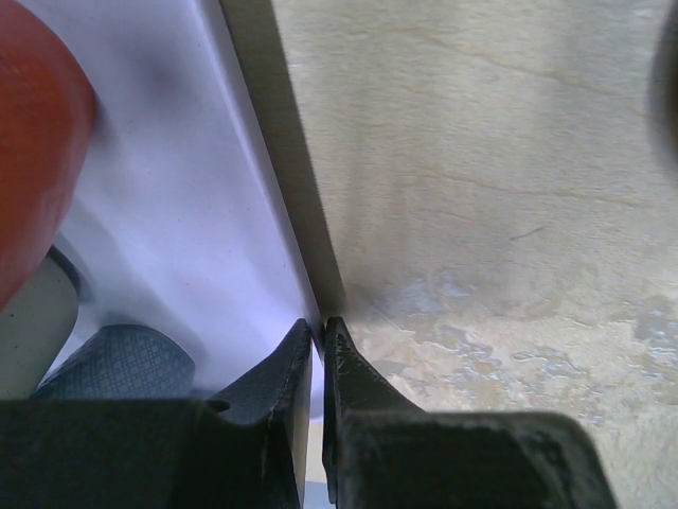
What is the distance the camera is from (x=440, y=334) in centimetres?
14.7

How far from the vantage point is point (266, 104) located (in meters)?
0.094

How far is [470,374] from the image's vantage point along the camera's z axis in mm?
163

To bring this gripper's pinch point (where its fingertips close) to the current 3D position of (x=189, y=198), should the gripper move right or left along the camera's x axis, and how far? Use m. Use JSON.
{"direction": "left", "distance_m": 0.037}

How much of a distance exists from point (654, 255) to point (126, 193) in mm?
148

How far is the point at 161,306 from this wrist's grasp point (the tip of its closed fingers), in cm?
6.4

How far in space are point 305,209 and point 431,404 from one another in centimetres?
11.8

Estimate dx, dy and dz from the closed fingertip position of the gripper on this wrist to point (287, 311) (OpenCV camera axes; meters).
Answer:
(-0.012, -0.006, 0.000)

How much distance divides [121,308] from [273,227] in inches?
3.46

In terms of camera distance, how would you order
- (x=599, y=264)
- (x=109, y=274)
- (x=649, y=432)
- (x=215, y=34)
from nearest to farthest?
1. (x=215, y=34)
2. (x=599, y=264)
3. (x=109, y=274)
4. (x=649, y=432)

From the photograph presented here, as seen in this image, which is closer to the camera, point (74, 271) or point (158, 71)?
point (158, 71)

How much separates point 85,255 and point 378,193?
109mm

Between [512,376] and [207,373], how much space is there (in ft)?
0.432

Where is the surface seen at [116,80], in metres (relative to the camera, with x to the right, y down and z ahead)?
(-0.053, -0.041, 0.095)

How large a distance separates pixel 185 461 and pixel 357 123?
7.8cm

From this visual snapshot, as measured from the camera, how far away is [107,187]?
0.401 ft

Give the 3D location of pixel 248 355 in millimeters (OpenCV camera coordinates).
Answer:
(-40, 41, 172)

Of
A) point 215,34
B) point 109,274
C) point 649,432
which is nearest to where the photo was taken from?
point 215,34

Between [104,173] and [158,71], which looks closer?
[158,71]

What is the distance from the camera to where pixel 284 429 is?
0.063m

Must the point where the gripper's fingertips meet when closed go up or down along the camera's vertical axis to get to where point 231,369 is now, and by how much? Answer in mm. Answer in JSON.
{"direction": "down", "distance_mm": 25}

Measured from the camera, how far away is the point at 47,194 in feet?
0.282

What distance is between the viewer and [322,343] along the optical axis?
149mm

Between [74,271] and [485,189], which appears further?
[74,271]

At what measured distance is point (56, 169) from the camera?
0.287 ft

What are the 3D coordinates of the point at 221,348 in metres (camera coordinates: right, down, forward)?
(-0.051, 0.038, 0.172)

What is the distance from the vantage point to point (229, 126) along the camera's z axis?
9.9 cm
